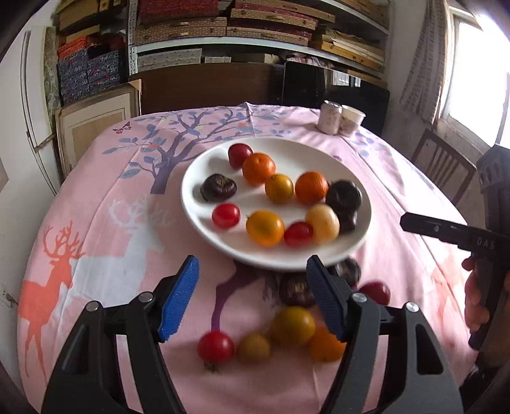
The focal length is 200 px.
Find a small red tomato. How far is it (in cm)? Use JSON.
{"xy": [298, 235], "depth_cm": 19.7}
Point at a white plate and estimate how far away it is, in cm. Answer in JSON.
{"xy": [293, 158], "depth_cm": 33.5}
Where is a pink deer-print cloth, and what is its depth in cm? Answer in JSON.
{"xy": [115, 230], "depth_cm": 20.4}
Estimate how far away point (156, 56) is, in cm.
79.5
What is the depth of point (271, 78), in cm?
102.6
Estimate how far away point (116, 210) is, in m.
0.228
